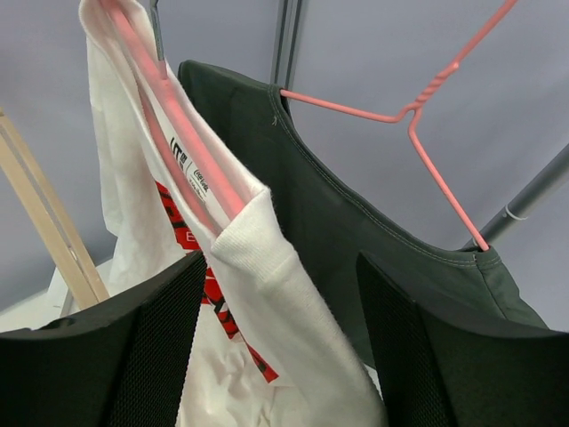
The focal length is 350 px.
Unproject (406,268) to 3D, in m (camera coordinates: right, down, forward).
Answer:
(0.092, 0.039, 0.264)

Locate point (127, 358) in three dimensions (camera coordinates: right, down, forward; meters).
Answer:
(-0.034, 0.031, 0.074)

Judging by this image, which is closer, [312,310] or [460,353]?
[460,353]

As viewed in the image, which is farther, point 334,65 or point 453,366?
point 334,65

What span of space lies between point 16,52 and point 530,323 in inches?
19.75

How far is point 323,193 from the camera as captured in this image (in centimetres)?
28.1

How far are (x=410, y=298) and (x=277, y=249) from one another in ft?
0.15

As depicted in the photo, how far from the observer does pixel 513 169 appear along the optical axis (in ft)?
1.29

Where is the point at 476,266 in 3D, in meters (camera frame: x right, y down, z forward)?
(0.129, 0.033, 0.231)

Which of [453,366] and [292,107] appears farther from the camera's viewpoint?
[292,107]

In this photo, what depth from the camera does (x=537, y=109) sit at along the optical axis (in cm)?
34.9

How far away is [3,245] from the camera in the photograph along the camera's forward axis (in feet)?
1.57

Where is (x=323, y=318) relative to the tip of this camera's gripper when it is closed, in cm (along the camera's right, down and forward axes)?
(1.4, 1.5, -3.3)

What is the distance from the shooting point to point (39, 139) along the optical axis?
410mm

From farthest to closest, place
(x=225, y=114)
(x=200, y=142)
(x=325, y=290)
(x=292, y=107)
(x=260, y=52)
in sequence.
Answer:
(x=292, y=107) > (x=260, y=52) > (x=325, y=290) > (x=225, y=114) > (x=200, y=142)

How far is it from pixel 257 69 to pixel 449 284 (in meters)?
0.46

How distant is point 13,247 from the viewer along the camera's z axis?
19.42 inches

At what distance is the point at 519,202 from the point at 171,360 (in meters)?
0.34

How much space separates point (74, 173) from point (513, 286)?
0.52 metres

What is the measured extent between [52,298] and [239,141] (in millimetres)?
408

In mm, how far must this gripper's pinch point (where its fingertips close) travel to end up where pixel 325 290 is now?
211

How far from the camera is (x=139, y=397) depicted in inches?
3.16

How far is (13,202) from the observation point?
445 millimetres

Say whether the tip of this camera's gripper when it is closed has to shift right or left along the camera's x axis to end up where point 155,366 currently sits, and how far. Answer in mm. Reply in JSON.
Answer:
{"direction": "left", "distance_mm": 32}

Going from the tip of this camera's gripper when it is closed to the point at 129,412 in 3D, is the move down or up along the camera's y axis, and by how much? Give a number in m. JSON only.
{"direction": "down", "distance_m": 0.025}

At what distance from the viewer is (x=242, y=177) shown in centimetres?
13.5

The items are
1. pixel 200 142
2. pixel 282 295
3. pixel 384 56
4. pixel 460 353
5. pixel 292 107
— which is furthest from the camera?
pixel 292 107
